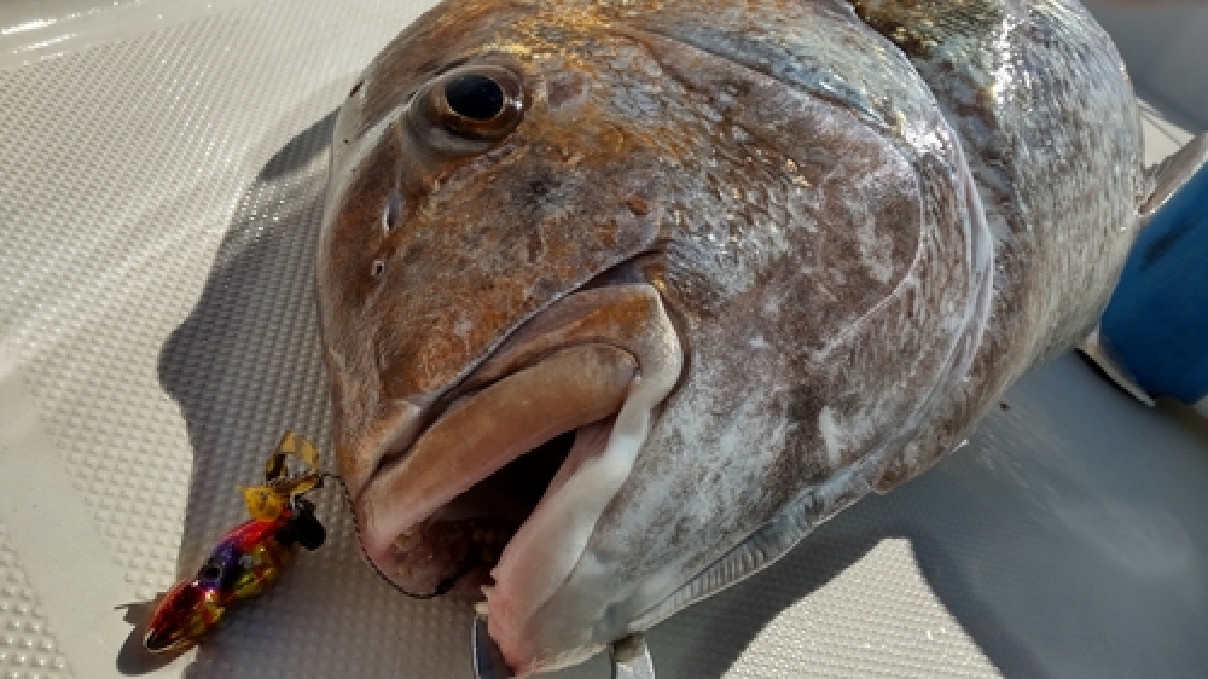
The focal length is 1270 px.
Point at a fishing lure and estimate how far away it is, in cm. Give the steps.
Pixel: (245, 552)
Endpoints: (163, 651), (317, 450)
Apparent span = √((317 - 163)² + (651 - 450)²) = 253 px
Physical span ≈ 6.5 cm
Depth = focal length × physical span / apparent span = 1270 × 6.5 / 253 = 32.6 cm
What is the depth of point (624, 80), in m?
0.31
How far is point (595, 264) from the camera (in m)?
0.28
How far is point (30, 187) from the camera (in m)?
0.43
